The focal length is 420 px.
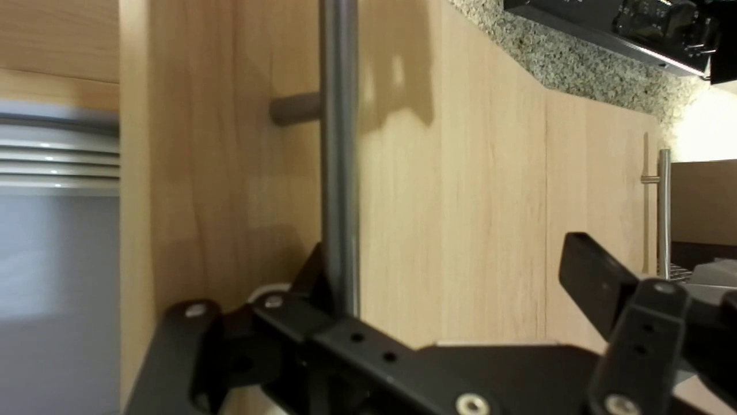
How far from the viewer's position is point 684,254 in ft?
3.724

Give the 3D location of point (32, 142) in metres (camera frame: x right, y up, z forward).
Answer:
(-0.193, 0.038, 0.241)

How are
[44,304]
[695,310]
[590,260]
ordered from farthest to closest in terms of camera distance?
[44,304] > [590,260] > [695,310]

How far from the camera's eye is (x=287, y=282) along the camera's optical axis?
0.512 ft

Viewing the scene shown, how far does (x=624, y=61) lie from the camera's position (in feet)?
3.593

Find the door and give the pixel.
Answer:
[460, 202]

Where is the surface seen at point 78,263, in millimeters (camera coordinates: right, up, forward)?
(-310, -58, 447)

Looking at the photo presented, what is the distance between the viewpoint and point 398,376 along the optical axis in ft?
0.259

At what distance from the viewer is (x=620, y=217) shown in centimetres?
51.8

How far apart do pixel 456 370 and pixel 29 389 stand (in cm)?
51.5

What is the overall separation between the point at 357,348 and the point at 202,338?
3.7 centimetres

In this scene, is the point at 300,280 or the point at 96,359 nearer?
the point at 300,280

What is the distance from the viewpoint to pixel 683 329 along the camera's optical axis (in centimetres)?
9.3

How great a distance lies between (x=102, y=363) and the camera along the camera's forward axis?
0.460 metres

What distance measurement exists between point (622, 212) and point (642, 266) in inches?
3.36

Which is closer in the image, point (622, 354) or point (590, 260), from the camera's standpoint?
point (622, 354)

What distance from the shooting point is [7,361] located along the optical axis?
417 mm

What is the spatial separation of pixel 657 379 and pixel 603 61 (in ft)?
3.845
